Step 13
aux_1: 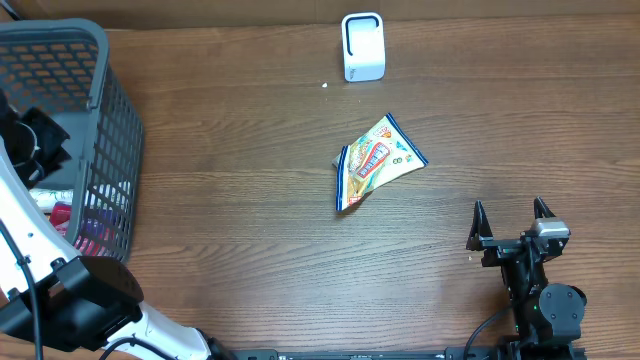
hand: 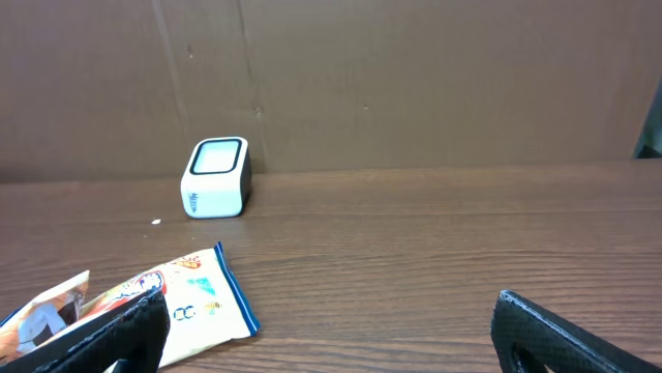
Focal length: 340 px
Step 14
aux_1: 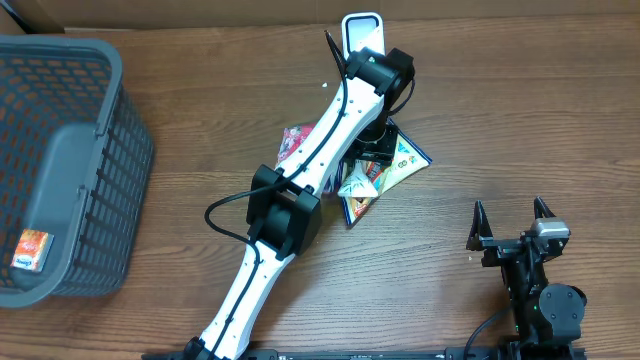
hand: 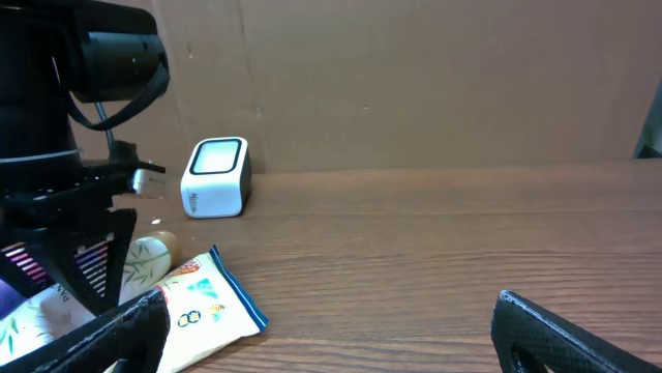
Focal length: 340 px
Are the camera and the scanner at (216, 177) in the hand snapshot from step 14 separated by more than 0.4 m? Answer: yep
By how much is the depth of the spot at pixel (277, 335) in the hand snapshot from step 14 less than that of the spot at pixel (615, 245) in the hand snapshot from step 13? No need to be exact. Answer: 0.08 m
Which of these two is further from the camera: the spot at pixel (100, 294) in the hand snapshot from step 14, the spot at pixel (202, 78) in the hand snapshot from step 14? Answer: the spot at pixel (202, 78) in the hand snapshot from step 14
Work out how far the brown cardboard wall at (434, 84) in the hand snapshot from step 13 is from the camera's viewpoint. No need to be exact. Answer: approx. 0.57 m
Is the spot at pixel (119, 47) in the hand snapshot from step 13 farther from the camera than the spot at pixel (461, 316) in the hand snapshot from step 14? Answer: yep
